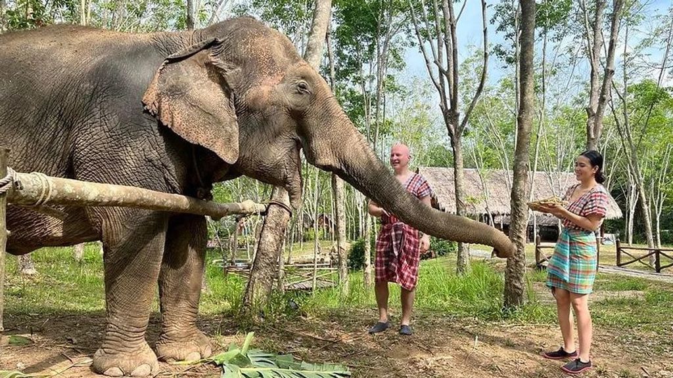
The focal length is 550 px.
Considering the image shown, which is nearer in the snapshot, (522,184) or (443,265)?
(522,184)

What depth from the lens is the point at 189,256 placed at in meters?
4.09

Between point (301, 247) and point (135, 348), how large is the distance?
108 ft

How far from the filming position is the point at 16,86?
11.7ft

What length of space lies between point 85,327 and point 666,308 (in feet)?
25.2

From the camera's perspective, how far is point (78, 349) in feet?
13.1

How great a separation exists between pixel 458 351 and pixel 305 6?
15.1 metres

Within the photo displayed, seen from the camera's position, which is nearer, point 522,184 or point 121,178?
point 121,178

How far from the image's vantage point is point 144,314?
3.54 meters

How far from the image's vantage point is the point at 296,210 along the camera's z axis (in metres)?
4.18

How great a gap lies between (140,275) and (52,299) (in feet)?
15.2

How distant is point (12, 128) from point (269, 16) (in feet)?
54.5

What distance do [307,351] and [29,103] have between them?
2.65 metres

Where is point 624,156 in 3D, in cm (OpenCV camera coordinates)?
(1991, -225, 3781)

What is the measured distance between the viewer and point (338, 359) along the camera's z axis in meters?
4.09

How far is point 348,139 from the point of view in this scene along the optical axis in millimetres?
3592

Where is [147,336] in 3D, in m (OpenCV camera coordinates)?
(-1.59, 1.24, 4.61)

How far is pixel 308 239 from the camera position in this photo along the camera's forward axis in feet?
155

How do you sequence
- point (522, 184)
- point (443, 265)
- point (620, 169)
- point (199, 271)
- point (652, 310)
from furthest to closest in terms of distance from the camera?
1. point (620, 169)
2. point (443, 265)
3. point (652, 310)
4. point (522, 184)
5. point (199, 271)

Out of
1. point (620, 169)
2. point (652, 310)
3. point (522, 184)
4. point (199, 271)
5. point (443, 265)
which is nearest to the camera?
point (199, 271)

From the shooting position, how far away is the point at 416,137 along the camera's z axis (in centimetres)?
3997

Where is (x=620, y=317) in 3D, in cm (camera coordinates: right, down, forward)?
(344, 156, 660)

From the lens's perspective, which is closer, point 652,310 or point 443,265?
point 652,310
